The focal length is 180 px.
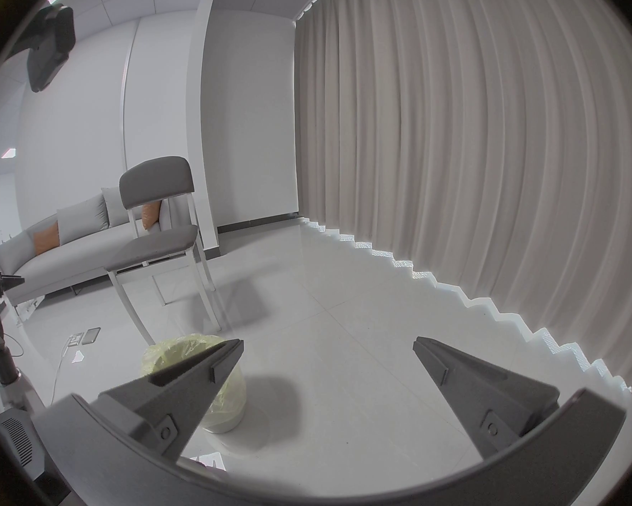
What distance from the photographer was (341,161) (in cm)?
152.0

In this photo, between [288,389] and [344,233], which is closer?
[288,389]

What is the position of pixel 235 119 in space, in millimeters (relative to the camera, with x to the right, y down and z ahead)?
(-935, -1502, 1728)

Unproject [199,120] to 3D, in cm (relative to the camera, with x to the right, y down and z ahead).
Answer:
(-89.8, -99.3, 108.3)

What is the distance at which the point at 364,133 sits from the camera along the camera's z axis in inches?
48.56

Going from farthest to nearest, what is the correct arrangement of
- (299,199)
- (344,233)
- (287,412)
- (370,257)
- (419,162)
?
(299,199) > (344,233) > (370,257) > (419,162) > (287,412)

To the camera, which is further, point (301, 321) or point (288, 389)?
point (301, 321)

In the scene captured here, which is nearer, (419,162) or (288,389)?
(288,389)

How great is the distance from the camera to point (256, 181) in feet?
6.92

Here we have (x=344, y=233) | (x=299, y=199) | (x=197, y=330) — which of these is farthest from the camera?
(x=299, y=199)

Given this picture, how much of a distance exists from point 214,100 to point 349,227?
2045 millimetres

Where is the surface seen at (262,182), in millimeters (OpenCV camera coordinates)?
(-666, -855, 2144)

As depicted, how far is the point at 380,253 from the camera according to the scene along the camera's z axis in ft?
4.71

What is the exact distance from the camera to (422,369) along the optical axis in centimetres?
55.2

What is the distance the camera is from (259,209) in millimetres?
2244

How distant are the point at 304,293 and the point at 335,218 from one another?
1.03 m

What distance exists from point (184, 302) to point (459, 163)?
1.73m

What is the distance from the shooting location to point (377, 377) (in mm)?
558

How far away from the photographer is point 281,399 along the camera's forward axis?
0.51 m

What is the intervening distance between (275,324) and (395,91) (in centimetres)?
157.1

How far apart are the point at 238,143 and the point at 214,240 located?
47.46 inches

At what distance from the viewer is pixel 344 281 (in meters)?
1.12

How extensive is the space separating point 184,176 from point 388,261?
1394 mm
